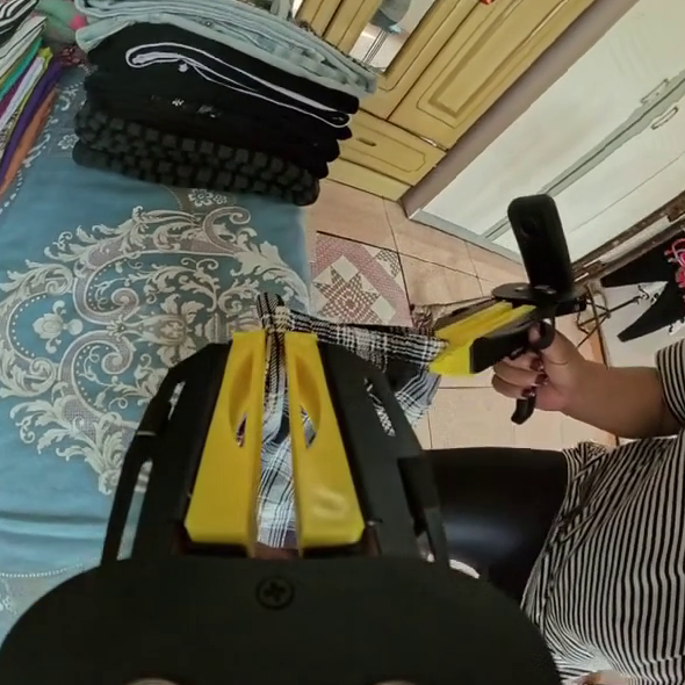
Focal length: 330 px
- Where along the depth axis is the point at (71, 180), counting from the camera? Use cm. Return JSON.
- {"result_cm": 39.5}
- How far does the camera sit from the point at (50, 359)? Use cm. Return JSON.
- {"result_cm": 31.4}
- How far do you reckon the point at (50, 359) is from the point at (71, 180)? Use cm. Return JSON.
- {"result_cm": 33.0}
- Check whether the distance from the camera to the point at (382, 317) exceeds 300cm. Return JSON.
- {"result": false}
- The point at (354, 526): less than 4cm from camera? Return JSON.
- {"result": false}
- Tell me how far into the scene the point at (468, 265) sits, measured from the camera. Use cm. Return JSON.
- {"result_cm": 228.7}
